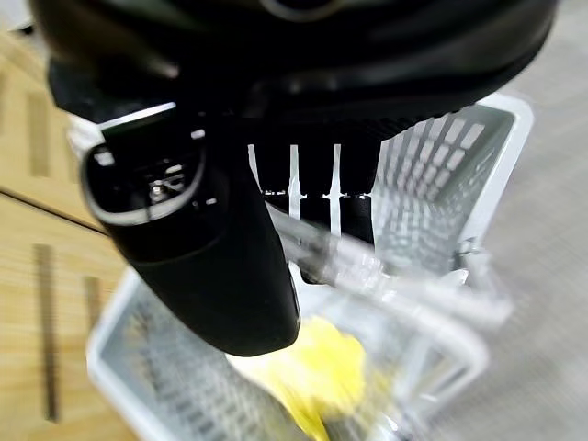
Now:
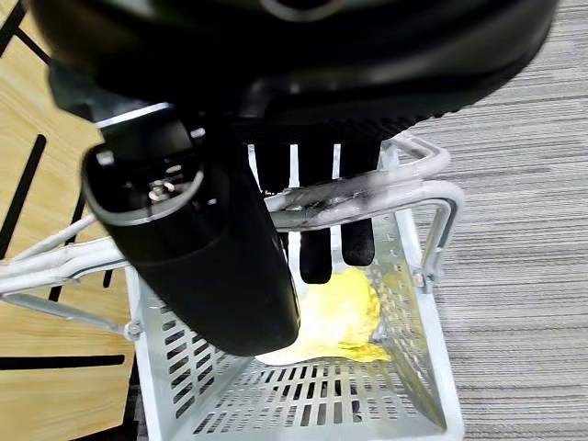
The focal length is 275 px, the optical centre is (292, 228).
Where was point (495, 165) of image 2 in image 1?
hidden
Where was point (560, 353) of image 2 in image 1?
[505, 253]
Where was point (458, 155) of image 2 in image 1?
hidden
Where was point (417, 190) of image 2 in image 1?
moved
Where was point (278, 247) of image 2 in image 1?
on the gripper
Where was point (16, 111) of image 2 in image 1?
out of view
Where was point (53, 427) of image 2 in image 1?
out of view
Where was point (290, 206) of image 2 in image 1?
moved
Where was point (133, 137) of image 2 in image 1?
on the gripper
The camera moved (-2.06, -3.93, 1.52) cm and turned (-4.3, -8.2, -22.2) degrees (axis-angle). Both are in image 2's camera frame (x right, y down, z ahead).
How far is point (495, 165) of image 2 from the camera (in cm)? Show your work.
In image 1: hidden, so can't triangulate
Estimated depth ≈ 67.4 cm
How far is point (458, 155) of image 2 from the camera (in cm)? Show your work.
In image 1: hidden, so can't triangulate
Estimated depth ≈ 70.1 cm
